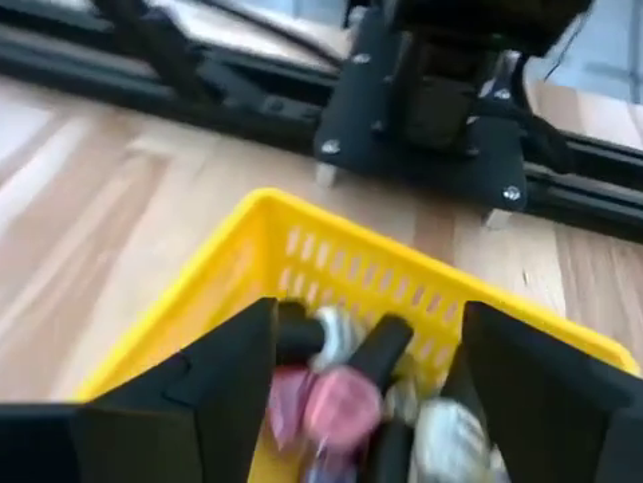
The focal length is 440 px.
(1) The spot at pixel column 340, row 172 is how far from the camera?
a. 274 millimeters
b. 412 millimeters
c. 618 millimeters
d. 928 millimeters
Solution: a
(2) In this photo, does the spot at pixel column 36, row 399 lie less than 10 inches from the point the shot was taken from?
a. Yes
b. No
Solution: a
